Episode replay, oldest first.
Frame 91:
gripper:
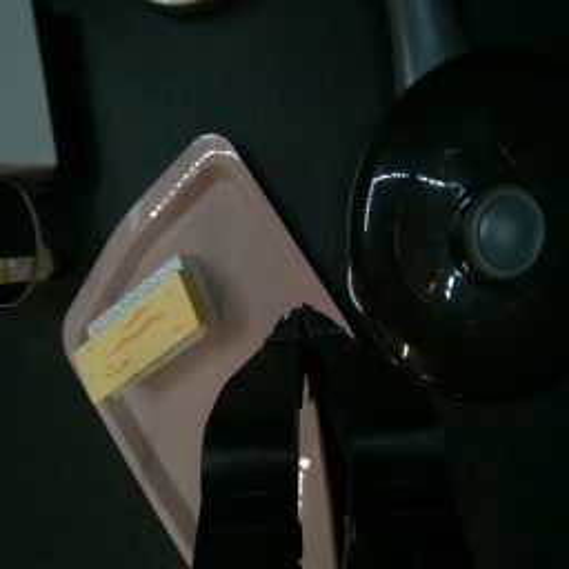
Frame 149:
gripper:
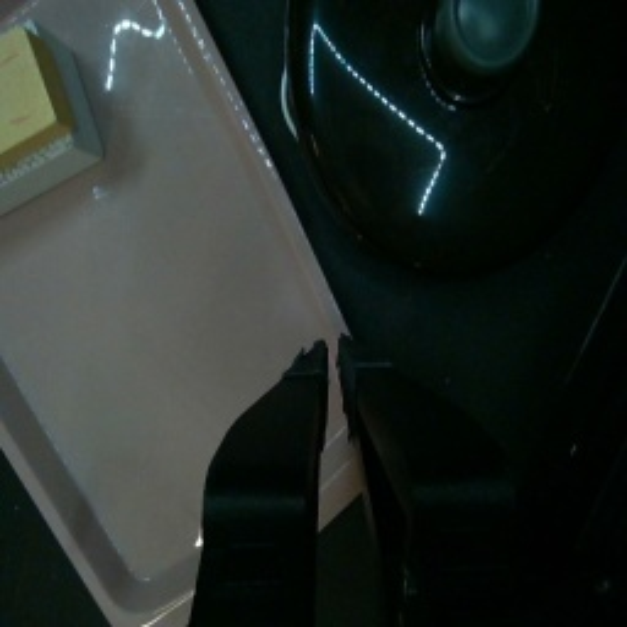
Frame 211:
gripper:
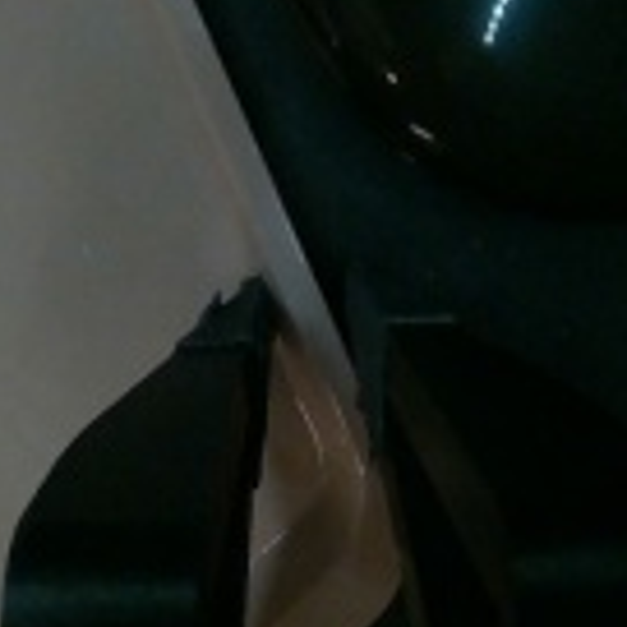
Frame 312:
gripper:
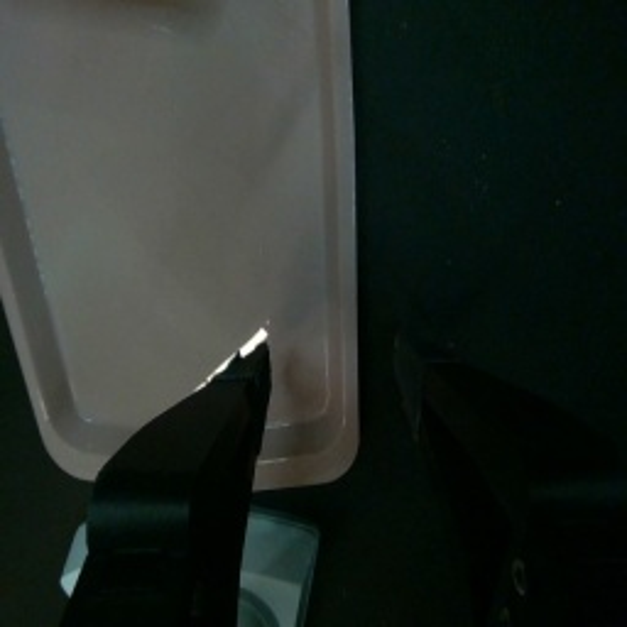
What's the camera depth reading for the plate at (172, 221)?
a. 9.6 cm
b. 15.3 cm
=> b. 15.3 cm
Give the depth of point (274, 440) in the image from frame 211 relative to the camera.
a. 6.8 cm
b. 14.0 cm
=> b. 14.0 cm
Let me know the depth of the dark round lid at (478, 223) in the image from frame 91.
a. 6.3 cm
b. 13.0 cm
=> b. 13.0 cm
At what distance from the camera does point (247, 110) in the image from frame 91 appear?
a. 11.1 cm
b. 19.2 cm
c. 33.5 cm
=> b. 19.2 cm
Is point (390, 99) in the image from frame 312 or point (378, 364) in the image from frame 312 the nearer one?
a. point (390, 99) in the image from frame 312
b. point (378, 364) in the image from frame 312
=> a. point (390, 99) in the image from frame 312
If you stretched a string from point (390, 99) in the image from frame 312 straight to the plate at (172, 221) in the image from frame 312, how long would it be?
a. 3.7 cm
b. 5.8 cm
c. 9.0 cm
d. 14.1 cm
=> c. 9.0 cm
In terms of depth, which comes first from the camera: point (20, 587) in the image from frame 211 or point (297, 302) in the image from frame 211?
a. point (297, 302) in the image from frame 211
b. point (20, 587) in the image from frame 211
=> b. point (20, 587) in the image from frame 211
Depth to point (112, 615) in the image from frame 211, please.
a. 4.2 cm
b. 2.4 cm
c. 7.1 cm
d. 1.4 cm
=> c. 7.1 cm
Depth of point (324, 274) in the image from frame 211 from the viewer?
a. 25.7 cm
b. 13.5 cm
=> b. 13.5 cm
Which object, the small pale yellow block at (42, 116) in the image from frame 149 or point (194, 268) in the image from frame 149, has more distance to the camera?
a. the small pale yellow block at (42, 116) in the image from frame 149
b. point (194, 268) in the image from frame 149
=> b. point (194, 268) in the image from frame 149
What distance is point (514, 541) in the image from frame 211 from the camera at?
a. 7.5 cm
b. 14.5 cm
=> a. 7.5 cm
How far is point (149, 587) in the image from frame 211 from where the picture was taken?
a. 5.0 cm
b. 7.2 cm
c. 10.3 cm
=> b. 7.2 cm
